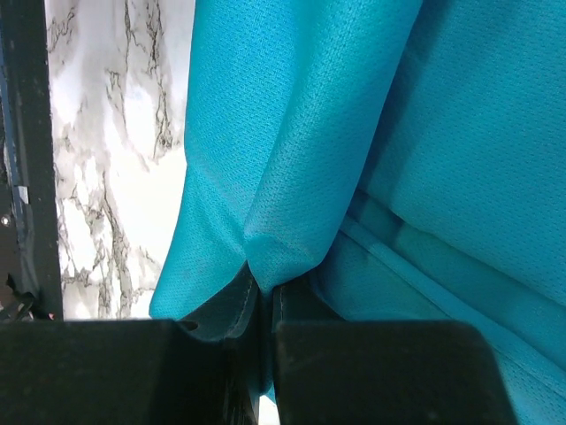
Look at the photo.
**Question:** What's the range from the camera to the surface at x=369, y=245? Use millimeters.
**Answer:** Approximately 114 millimeters.

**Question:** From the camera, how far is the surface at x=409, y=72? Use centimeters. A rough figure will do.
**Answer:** The surface at x=409, y=72 sits about 10 centimeters away.

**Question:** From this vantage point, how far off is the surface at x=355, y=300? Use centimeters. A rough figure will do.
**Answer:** The camera is 12 centimeters from the surface at x=355, y=300.

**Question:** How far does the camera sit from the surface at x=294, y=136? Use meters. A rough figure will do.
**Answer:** 0.09 meters or so.

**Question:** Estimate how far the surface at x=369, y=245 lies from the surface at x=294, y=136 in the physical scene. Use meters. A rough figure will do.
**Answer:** It comes to 0.05 meters.

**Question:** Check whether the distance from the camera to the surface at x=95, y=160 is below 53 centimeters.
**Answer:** yes

